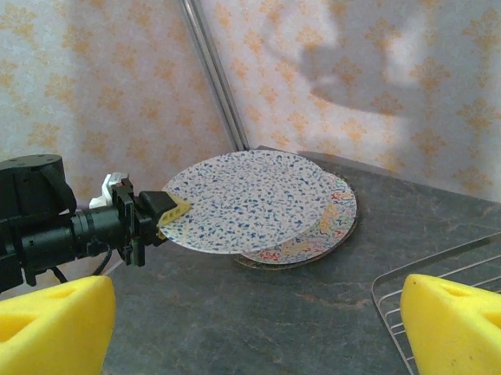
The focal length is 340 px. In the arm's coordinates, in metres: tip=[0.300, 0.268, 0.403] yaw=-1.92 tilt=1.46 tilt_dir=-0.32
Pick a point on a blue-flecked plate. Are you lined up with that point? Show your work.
Blue-flecked plate: pixel (253, 197)
Spot straight below the gripper: below the picture
Error right in the picture ~ -0.062 m
Error up in the picture ~ 0.321 m
Picture right, in the arm's axes = (cos(yaw), sin(yaw)) = (cos(-1.92), sin(-1.92)) = (-0.342, -0.940)
Picture up, in the arm's axes = (-sin(yaw), cos(yaw)) = (0.940, -0.342)
Move = error right * picture right + error up * picture up = -0.062 * (-0.342, -0.940) + 0.321 * (0.940, -0.342) = (0.323, -0.052) m
Target = tip + move = (0.300, 0.268) + (0.323, -0.052) = (0.623, 0.216) m
Length of the move = sqrt(0.323**2 + (-0.052)**2) = 0.327 m
Lined up (within 0.02 m)? 0.327 >= 0.02, so no
